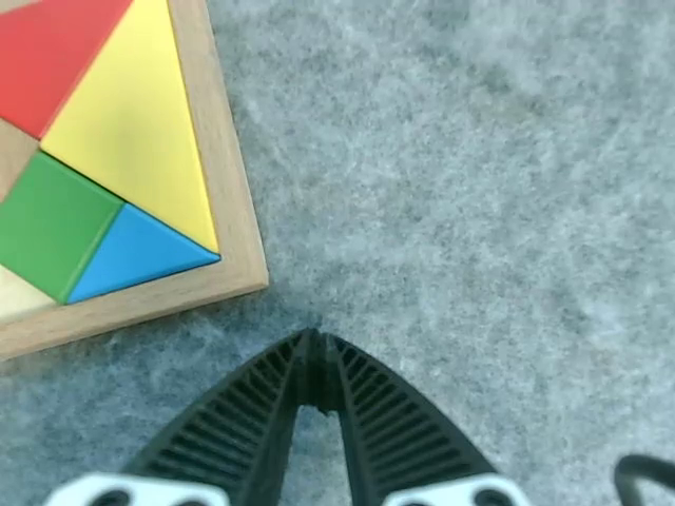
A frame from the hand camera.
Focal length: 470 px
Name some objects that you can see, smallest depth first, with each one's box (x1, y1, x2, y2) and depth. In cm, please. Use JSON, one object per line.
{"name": "blue triangle block", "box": [68, 203, 219, 304], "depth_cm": 13.6}
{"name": "wooden puzzle tray", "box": [0, 0, 268, 359], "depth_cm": 13.9}
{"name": "green square block", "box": [0, 152, 123, 304], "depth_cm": 14.0}
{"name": "yellow triangle block", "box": [0, 266, 57, 324], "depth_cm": 14.1}
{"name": "yellow triangle block", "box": [41, 0, 218, 253], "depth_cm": 14.1}
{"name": "red puzzle block", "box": [0, 0, 132, 138], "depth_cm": 14.9}

